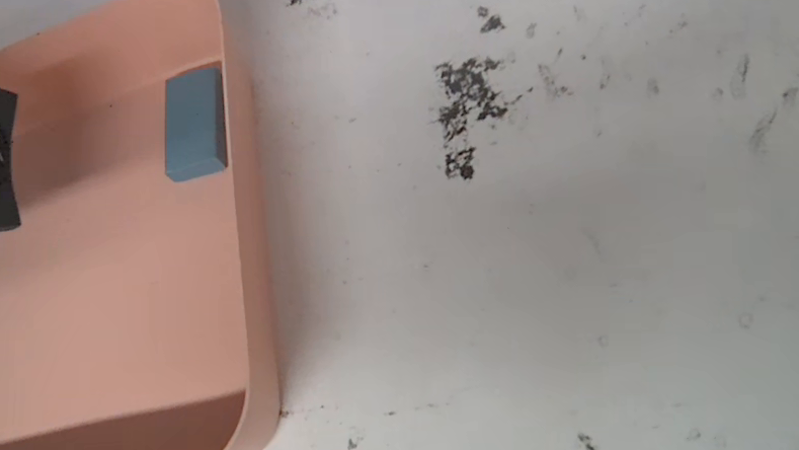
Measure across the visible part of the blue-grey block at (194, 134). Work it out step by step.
Actual size ≈ 4.5 cm
Edge pixels: (191, 72), (197, 177)
Size in pixels = sqrt((197 - 191)^2 + (177 - 72)^2) = 105 px
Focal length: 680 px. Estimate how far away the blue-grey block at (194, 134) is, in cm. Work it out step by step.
Distance from the camera = focal length * actual size / size in pixels = 680 * 4.5 / 105 = 29.1 cm
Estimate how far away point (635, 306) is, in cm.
21.9
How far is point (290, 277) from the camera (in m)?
0.266
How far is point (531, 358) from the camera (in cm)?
22.6
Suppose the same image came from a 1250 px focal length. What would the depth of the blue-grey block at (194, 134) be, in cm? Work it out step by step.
Distance from the camera = focal length * actual size / size in pixels = 1250 * 4.5 / 105 = 53.6 cm
